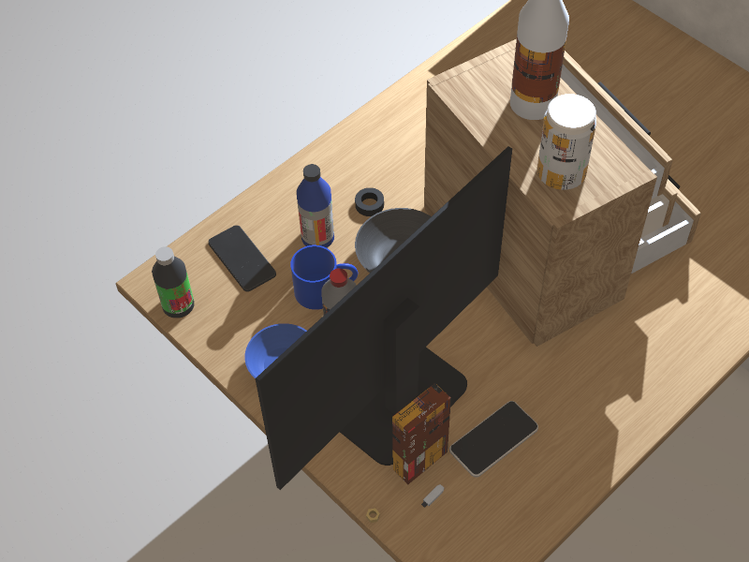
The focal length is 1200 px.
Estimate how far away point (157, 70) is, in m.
3.76
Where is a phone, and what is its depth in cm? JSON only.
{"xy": [242, 258], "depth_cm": 221.0}
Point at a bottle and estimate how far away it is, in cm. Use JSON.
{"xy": [315, 208], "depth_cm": 212.6}
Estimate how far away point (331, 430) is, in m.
1.90
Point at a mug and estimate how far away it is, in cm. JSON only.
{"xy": [314, 273], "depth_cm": 219.2}
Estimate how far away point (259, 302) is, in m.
2.16
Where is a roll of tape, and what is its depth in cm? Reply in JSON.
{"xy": [369, 195], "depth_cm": 228.7}
